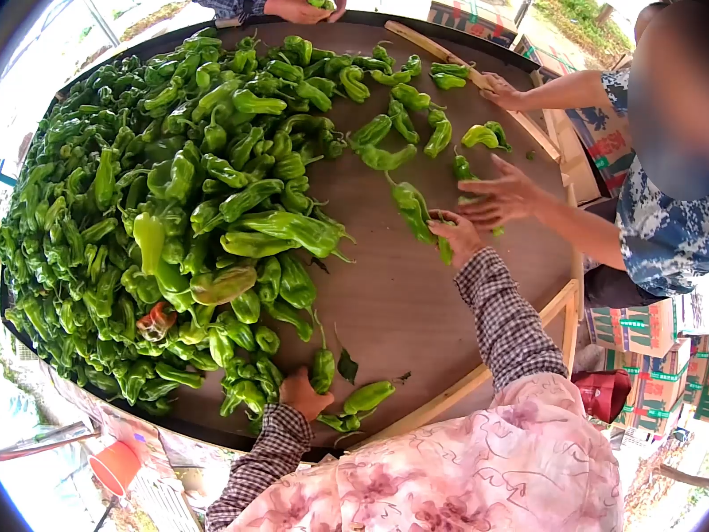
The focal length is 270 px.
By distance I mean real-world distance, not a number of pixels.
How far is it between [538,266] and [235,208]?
63.3 cm

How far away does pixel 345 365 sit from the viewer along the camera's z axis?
1.605 ft

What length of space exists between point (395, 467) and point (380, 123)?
0.56 metres

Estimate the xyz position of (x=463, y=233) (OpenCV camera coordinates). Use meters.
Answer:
(0.180, -0.055, 0.425)

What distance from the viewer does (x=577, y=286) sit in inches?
20.22

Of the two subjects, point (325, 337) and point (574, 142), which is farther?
point (574, 142)

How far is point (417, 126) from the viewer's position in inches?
22.66

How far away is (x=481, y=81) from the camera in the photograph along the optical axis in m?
0.57

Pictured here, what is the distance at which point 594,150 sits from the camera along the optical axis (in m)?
0.74

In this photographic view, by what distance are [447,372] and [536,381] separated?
276mm

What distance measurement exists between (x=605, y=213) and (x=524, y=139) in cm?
46.7

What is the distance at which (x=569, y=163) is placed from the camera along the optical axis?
0.79 metres

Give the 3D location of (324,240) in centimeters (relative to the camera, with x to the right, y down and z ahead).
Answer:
(-4.4, -3.8, 40.5)

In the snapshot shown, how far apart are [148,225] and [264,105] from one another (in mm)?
293

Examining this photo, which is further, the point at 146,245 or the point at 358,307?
the point at 358,307

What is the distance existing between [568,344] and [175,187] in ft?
2.92

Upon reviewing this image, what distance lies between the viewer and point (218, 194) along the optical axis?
0.40 m

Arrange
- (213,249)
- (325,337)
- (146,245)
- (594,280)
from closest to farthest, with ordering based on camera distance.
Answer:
1. (146,245)
2. (213,249)
3. (325,337)
4. (594,280)

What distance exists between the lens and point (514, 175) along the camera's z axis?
441mm

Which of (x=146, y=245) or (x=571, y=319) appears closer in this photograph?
(x=146, y=245)

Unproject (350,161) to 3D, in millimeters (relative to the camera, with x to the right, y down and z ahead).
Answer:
(-9, -219, 546)

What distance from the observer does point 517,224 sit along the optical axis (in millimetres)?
480

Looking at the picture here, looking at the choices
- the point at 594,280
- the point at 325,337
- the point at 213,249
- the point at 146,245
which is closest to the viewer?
the point at 146,245
